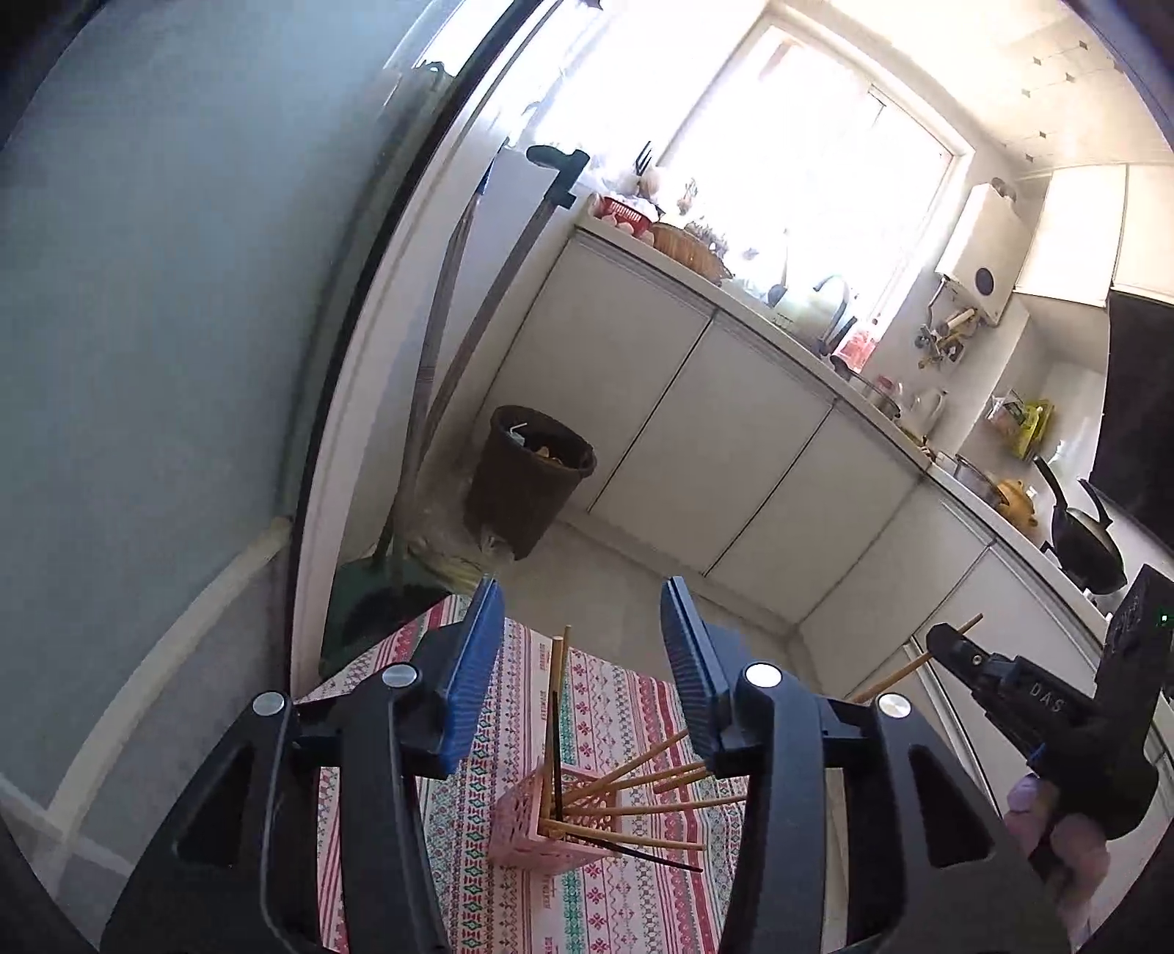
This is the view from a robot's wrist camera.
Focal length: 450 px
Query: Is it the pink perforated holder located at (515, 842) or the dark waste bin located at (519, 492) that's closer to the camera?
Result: the pink perforated holder
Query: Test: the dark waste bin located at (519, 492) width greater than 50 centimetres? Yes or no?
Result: no
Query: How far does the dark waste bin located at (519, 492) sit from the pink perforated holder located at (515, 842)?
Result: approximately 75.4 centimetres
